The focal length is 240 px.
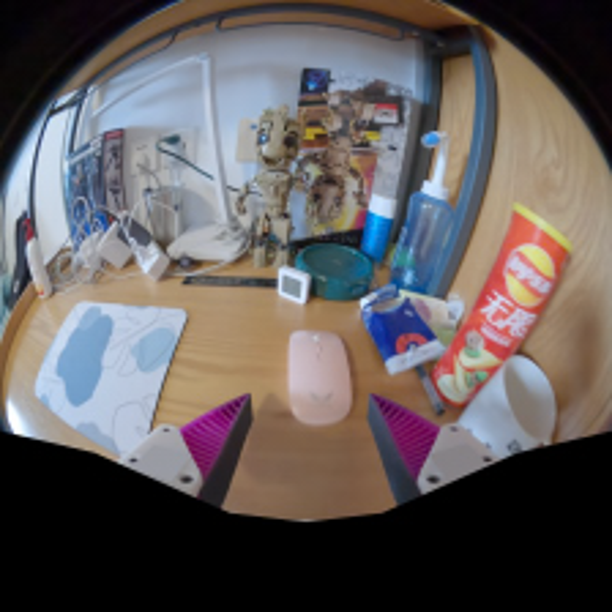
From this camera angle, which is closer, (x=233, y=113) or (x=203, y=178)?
(x=233, y=113)

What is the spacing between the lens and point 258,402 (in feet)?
0.693

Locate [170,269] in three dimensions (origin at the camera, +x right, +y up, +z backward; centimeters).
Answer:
(-23.8, 6.4, -36.8)

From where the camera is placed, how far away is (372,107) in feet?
0.908

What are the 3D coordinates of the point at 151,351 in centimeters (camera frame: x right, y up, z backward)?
(-18.4, -5.4, -23.6)

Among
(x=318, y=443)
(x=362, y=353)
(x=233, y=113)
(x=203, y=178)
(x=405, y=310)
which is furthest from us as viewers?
(x=203, y=178)

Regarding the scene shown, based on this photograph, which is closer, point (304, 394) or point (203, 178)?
point (304, 394)

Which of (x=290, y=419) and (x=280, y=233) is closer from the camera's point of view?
(x=290, y=419)

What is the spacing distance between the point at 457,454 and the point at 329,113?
17.04 inches

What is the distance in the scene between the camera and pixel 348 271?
361 mm

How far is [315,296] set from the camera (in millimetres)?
346

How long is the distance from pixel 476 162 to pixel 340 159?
22.4cm

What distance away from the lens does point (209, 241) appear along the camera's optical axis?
0.408m

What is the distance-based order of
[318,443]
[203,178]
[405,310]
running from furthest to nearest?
[203,178], [405,310], [318,443]

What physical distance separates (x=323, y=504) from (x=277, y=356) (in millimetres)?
163

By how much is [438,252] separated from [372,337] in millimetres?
169

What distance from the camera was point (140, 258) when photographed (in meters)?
0.319

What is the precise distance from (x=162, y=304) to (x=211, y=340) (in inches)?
4.39

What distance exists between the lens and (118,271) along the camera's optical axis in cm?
35.8

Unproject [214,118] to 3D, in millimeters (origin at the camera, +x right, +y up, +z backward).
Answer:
(-156, 316, -286)

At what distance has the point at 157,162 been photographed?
0.369m

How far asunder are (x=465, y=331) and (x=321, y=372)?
147 mm

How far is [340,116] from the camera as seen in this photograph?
11.47 inches
